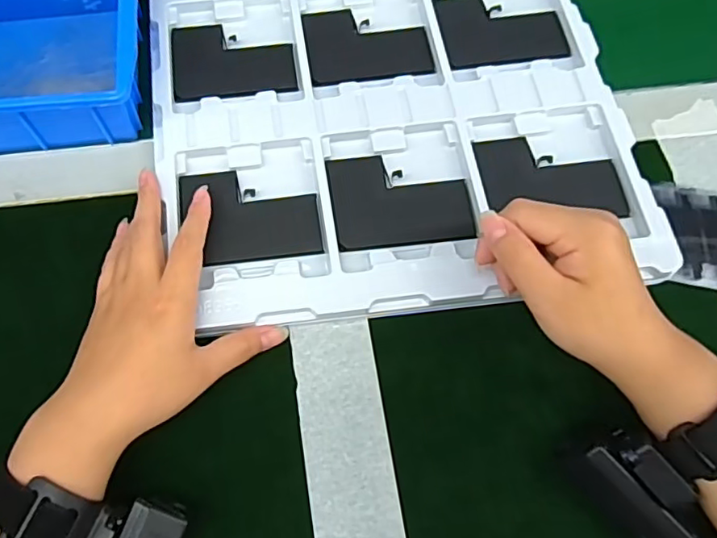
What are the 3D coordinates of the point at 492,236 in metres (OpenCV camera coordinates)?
(0.070, -0.019, 0.330)

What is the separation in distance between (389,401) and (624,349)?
13.1cm

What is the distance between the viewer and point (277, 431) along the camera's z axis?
34.7 cm

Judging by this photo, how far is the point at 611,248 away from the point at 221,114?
25.6 centimetres

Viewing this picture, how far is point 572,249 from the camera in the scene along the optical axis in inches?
12.48

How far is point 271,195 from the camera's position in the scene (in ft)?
1.265

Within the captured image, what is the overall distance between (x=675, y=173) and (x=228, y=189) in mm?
310

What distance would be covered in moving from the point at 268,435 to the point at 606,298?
0.652 feet

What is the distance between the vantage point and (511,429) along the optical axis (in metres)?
0.371

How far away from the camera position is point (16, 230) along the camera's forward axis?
0.368m

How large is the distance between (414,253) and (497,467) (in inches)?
5.31

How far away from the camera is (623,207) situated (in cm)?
41.0

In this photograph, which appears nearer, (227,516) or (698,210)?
(227,516)

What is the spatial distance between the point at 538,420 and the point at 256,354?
172 millimetres

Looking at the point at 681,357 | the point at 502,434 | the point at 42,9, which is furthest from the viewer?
the point at 42,9

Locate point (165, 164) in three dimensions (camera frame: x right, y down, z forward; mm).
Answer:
(-133, -72, 377)

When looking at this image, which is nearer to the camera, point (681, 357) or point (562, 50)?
point (681, 357)

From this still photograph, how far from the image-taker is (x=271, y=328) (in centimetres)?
35.8

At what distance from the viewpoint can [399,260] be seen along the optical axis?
37.6 centimetres

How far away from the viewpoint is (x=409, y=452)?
362mm

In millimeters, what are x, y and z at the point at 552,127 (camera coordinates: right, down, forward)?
(131, -99, 419)

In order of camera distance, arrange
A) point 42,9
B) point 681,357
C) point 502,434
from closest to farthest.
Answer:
point 681,357 → point 502,434 → point 42,9

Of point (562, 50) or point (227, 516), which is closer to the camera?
point (227, 516)
